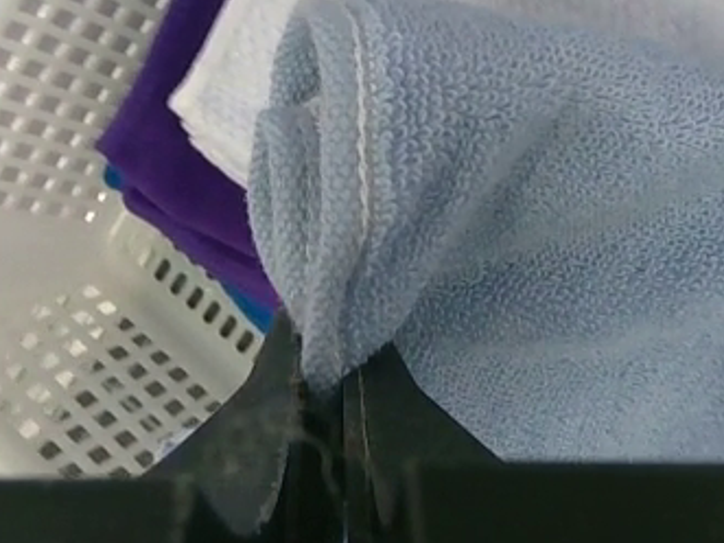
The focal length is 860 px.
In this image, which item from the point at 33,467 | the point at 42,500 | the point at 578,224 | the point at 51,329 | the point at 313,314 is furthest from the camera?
the point at 51,329

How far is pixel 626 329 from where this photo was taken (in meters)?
0.17

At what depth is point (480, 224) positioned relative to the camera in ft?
0.46

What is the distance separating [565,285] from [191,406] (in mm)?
208

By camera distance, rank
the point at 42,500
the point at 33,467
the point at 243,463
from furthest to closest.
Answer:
the point at 33,467 > the point at 243,463 > the point at 42,500

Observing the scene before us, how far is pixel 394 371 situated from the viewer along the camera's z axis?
11.5 centimetres

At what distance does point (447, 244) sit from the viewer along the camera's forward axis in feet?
0.43

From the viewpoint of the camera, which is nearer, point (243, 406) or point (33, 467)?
point (243, 406)

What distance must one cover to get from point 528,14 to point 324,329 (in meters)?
0.15

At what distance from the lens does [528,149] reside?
0.14m

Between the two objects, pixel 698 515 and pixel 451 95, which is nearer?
pixel 698 515

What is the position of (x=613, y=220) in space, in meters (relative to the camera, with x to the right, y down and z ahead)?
(0.046, -0.010, 0.158)

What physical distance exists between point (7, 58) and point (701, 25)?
0.22 metres

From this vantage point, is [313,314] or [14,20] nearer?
[313,314]

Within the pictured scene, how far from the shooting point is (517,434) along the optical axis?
16.5cm

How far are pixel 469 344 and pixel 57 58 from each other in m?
0.21

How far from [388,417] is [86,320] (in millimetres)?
272

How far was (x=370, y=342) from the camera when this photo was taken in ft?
0.40

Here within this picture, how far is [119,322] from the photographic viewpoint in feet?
1.15

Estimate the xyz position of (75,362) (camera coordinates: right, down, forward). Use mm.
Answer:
(-107, 34, 321)

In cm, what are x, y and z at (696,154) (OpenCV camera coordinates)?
(6.1, -2.2, 15.7)

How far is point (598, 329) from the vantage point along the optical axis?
0.17 metres
